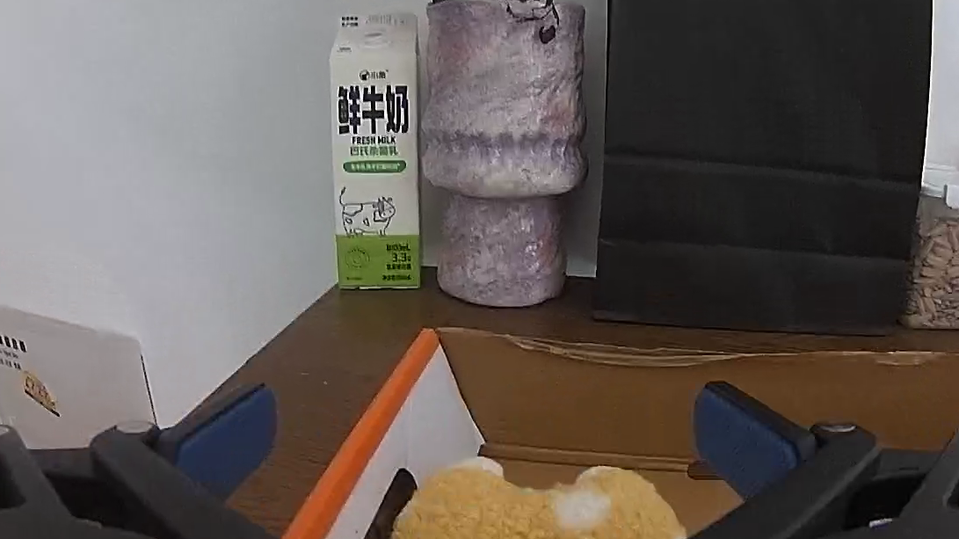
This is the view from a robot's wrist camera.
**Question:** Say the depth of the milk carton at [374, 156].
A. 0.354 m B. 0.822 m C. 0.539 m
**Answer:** C. 0.539 m

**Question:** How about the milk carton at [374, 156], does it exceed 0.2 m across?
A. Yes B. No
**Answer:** B. No

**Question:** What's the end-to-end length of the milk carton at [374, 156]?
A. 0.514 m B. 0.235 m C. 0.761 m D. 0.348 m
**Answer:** B. 0.235 m

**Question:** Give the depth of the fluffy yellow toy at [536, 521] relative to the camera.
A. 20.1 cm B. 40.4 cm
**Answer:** A. 20.1 cm

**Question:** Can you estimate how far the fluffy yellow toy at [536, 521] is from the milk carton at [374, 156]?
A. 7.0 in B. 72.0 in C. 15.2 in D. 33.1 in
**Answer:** C. 15.2 in

